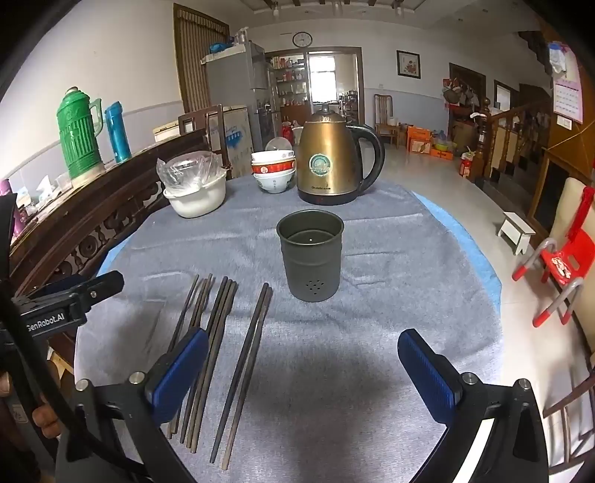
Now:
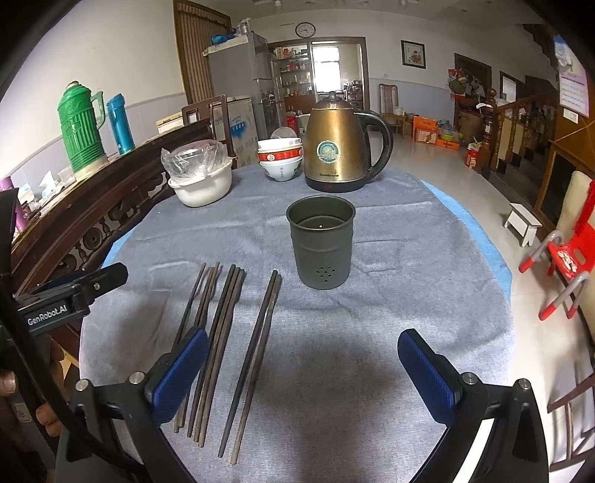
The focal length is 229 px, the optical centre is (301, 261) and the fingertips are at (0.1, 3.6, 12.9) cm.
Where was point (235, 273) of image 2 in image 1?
[227, 285]
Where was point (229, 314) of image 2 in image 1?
[221, 326]
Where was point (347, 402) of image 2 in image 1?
[335, 412]
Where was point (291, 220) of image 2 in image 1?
[281, 234]
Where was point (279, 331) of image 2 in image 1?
[269, 343]
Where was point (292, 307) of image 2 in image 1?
[282, 319]
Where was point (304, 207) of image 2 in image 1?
[294, 221]
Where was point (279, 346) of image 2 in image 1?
[269, 357]
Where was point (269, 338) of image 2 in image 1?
[259, 348]
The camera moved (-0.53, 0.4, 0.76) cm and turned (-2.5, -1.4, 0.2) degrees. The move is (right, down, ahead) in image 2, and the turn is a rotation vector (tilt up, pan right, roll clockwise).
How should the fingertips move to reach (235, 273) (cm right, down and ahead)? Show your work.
In image 1: (227, 285)
Lens distortion: small
Corrected for the turn = (227, 285) rotated by (2.5, 1.4, -0.2) degrees = (233, 275)
Parallax in x = 233 - 235 = -2 px, too small to triangulate
Estimated depth ≈ 31.5 cm
Right of the camera = (x - centre x) * depth / focal length = (235 - 301) * 31.5 / 229 = -9.1 cm
Down from the camera = (y - centre y) * depth / focal length = (273 - 261) * 31.5 / 229 = 1.7 cm
From the fingertips = (right, down, depth) - fingertips = (-9.1, 1.7, 31.5) - (0.1, 3.6, 12.9) = (-9.2, -1.9, 18.6) cm
Between the fingers? no
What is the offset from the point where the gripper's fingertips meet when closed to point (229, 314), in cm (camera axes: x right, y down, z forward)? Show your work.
In image 1: (221, 326)
Lens distortion: small
Corrected for the turn = (221, 326) rotated by (2.5, 1.4, -0.2) degrees = (228, 315)
Parallax in x = 228 - 229 = -1 px, too small to triangulate
Estimated depth ≈ 26.9 cm
Right of the camera ≈ -8.9 cm
Down from the camera ≈ 6.5 cm
From the fingertips = (right, down, depth) - fingertips = (-8.9, 6.5, 26.9) - (0.1, 3.6, 12.9) = (-9.0, 2.9, 14.0) cm
Between the fingers? no
